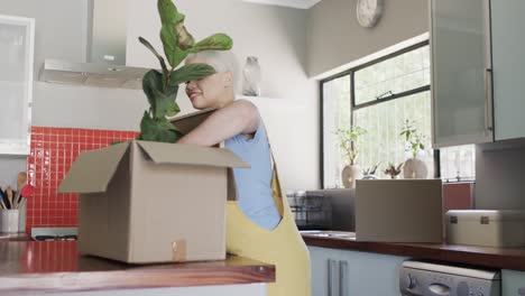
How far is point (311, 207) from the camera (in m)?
4.641
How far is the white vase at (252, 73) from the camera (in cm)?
478.9
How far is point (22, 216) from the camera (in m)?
4.277
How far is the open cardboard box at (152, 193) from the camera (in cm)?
113.0
